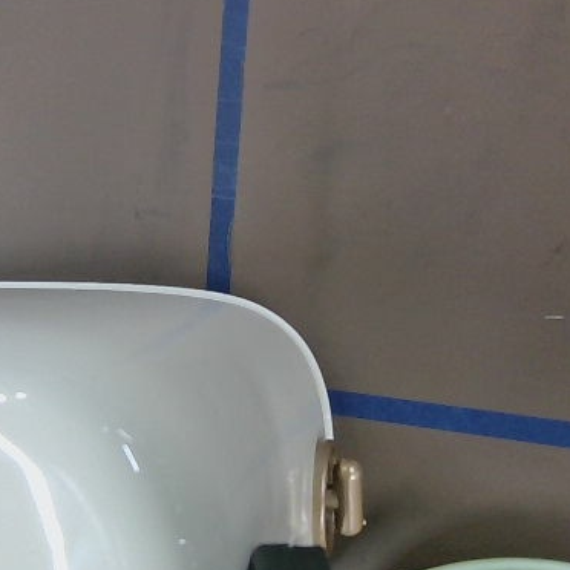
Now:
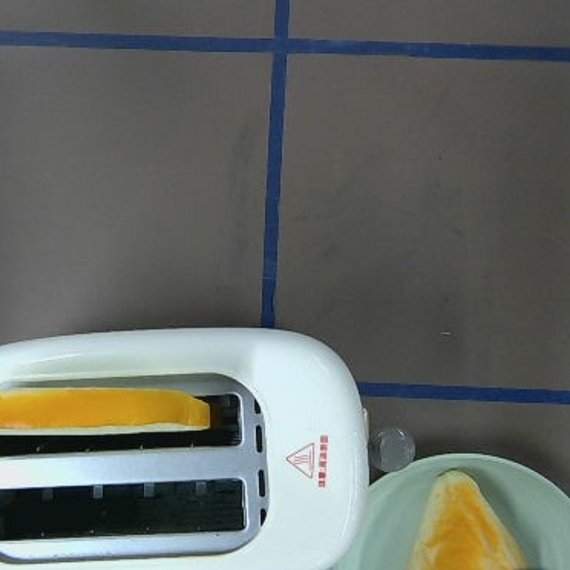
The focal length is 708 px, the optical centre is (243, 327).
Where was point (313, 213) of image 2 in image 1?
[305, 76]
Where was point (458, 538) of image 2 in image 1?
out of view
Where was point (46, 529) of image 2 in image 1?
out of view
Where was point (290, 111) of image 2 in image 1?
out of view
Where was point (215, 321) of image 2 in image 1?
[131, 270]
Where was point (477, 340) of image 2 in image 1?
out of view
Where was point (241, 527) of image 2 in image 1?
out of view
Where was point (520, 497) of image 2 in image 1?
out of view
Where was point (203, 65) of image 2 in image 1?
out of view
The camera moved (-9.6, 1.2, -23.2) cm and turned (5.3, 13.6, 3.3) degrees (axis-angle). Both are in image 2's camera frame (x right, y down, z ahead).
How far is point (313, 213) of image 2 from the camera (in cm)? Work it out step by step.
In image 1: (305, 76)
Lens distortion: small
Without the rotation = (305, 76) rotated by (-5.3, -13.6, -3.3) degrees = (124, 148)
Shift in x = 124 − 313 = -189 px
Pixels from centre = 124 − 243 = -119 px
Depth = (focal length × move right − pixels from centre × move ahead) ÷ shift = (708 × (-9.6) − (-119) × (-23.2)) ÷ (-189) = (-6796.8 − 2760.8) ÷ (-189) = -9557.6 ÷ (-189) = 50.6 cm
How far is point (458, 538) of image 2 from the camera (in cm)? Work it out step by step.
In image 1: out of view, so can't triangulate
Depth ≈ 46.9 cm
